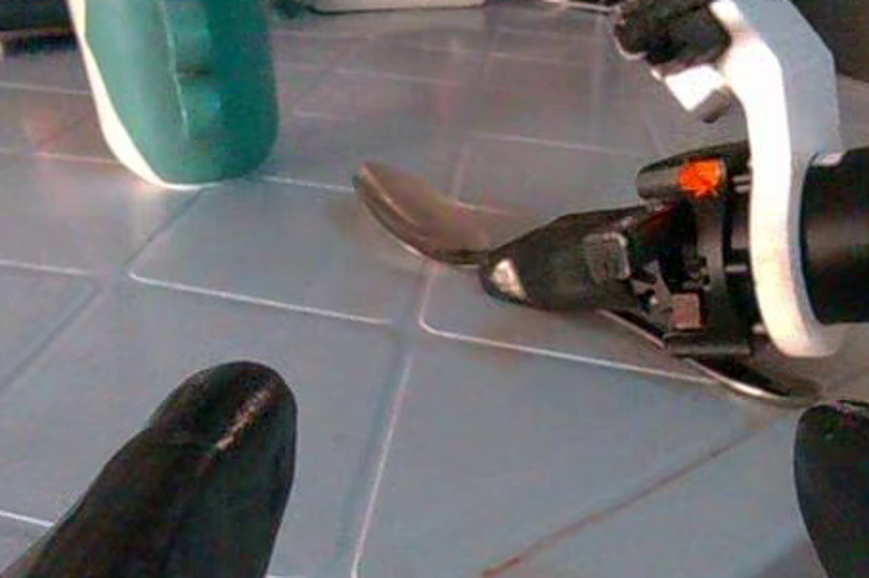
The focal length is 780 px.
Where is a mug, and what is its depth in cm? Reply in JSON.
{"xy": [167, 14], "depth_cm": 28.2}
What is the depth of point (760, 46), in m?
0.183
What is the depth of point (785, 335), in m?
0.202
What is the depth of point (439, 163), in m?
0.385
